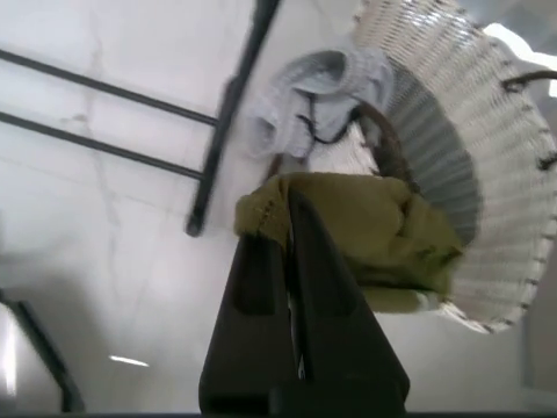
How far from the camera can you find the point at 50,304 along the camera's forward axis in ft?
2.376

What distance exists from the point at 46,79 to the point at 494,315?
97.2 centimetres

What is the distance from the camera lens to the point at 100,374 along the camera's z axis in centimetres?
72.2

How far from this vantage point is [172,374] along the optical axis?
2.505 ft

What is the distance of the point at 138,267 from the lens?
2.597 ft

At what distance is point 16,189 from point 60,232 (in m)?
0.131

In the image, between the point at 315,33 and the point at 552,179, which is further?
the point at 315,33

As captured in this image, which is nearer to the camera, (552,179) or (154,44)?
(552,179)

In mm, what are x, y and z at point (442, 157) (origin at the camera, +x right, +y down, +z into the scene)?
(313, -99, 753)

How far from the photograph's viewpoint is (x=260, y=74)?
98.6 centimetres

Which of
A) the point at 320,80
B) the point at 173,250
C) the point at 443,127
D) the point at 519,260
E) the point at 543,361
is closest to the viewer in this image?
the point at 320,80

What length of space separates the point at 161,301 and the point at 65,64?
595 millimetres

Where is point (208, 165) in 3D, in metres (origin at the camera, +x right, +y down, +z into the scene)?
(-0.163, -0.101, 0.866)

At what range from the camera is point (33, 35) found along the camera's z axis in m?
0.838

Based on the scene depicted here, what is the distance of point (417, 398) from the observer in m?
0.899

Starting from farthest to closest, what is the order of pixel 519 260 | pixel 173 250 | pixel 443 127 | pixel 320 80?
pixel 173 250 > pixel 443 127 > pixel 519 260 > pixel 320 80

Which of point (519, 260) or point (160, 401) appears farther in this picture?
point (160, 401)

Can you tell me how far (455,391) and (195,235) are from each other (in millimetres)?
725

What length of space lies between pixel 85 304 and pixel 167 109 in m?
0.475

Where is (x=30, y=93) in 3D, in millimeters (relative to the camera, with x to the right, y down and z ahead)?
(-559, -261, 805)

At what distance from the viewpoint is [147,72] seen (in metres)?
0.902

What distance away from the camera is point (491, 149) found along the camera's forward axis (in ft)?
2.161

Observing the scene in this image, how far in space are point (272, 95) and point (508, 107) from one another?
38.1cm
